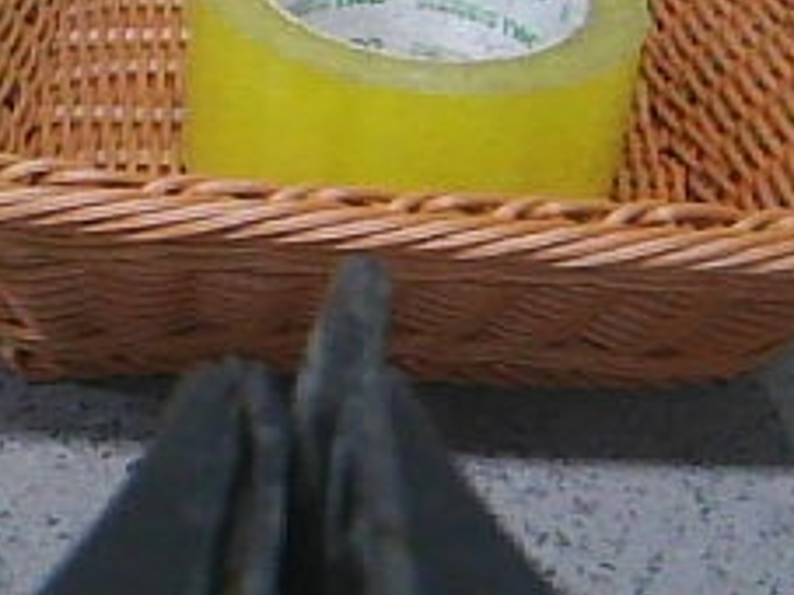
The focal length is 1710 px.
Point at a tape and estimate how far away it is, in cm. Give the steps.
Pixel: (327, 82)
Edges: (191, 32), (638, 52)
Size in the image = sqrt((638 - 191)^2 + (52 - 32)^2) = 447 px
Actual size ≈ 10.3 cm
Depth = focal length * actual size / size in the image = 1710 * 10.3 / 447 = 39.4 cm
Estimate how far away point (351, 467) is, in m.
0.100
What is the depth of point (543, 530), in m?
0.347
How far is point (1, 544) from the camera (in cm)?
33.1
